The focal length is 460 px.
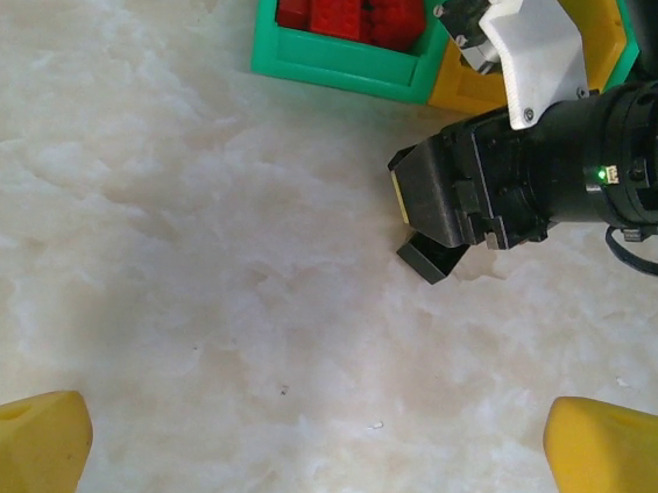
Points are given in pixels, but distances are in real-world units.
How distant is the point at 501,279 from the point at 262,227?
0.544 feet

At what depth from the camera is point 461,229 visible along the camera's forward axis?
24.6cm

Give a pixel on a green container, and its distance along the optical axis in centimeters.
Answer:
[333, 68], 29.3 centimeters

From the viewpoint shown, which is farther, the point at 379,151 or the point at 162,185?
the point at 379,151

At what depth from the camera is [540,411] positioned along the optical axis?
0.290 m

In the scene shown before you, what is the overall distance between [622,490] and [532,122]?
0.564ft

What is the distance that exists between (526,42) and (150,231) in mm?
214

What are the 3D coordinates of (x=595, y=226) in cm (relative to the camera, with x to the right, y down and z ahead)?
(20.5, -1.6, 35.7)

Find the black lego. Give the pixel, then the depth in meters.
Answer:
(429, 262), 0.278 meters

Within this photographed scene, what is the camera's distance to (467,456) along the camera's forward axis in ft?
0.875

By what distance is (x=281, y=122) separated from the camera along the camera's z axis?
1.023ft

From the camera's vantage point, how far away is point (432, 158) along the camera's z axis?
0.779 feet

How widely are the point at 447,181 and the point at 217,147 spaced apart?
0.480 ft

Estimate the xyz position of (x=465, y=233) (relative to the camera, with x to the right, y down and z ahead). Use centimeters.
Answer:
(7.2, -0.7, 24.4)

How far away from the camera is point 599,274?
1.117ft

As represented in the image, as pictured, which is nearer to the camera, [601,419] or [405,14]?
[601,419]

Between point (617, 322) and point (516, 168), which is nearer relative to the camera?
point (516, 168)

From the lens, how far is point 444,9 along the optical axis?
0.224 m

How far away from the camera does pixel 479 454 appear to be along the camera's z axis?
0.883 ft
